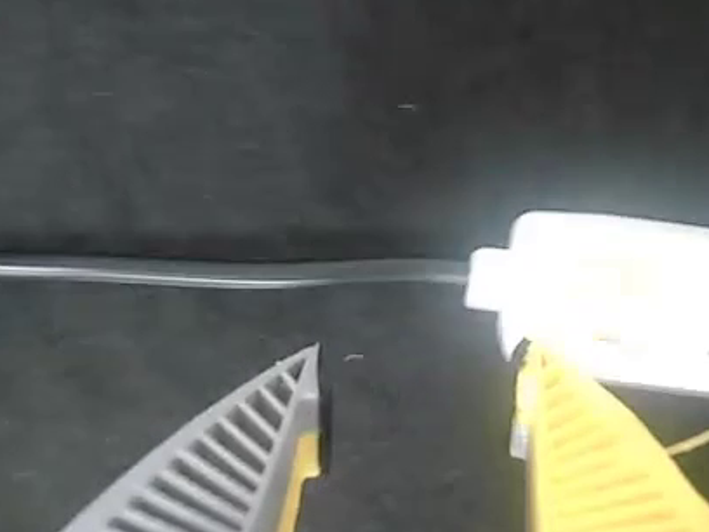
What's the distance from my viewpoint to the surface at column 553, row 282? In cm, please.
15.3 cm.
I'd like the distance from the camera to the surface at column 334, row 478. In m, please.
0.186 m.
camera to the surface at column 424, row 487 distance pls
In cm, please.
18.6 cm.
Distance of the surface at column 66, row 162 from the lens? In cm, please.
17.2 cm.
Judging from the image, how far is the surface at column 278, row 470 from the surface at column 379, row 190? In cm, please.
8.1 cm.
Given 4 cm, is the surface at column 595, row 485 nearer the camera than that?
No.
